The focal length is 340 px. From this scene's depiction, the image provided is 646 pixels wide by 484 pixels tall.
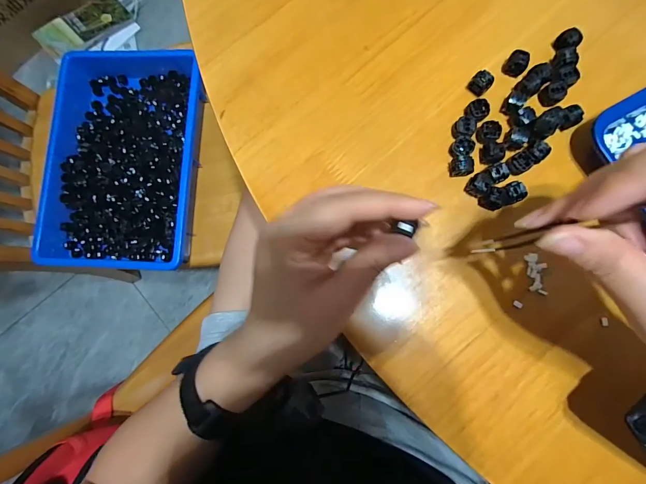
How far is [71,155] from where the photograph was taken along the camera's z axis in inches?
22.52

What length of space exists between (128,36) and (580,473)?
4.714ft

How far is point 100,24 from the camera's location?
3.389 feet

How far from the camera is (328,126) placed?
27.3cm

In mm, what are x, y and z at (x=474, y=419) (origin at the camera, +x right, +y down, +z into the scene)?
(109, 127, 241)

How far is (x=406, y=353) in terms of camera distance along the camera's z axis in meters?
0.248

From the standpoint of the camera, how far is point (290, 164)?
26.8 cm

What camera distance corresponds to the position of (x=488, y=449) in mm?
238

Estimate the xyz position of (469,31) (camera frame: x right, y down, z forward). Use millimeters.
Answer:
(122, -175, 280)

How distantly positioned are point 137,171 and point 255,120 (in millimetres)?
371

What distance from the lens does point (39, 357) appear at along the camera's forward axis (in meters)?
0.943

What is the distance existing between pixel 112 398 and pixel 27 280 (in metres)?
0.646

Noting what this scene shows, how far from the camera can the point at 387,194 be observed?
0.572 feet

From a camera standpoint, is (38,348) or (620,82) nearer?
(620,82)

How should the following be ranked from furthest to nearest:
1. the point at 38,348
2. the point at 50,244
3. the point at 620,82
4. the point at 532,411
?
the point at 38,348, the point at 50,244, the point at 620,82, the point at 532,411

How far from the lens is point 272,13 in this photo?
0.284 meters

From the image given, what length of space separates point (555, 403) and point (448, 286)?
4.32 inches

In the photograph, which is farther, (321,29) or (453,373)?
(321,29)

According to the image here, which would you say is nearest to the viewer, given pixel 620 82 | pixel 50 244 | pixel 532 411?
pixel 532 411

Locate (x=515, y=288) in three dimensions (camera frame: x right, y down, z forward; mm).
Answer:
(144, 35, 252)

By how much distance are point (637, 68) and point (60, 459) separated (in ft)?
2.304

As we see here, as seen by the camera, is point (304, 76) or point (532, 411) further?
point (304, 76)

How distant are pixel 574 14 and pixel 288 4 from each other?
240 millimetres
